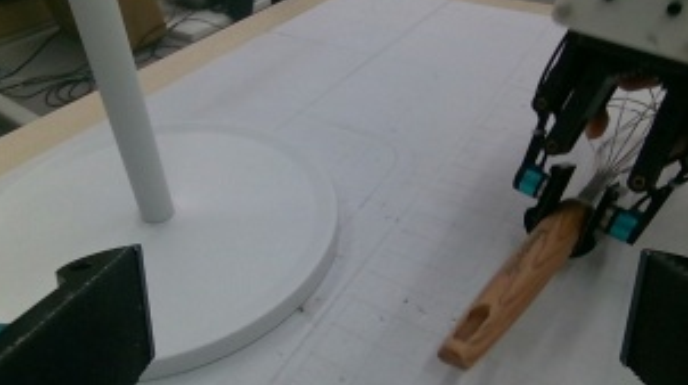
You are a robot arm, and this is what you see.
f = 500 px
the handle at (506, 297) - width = 0.7 in
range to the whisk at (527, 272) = 9.0 in
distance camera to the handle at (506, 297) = 8.6 in
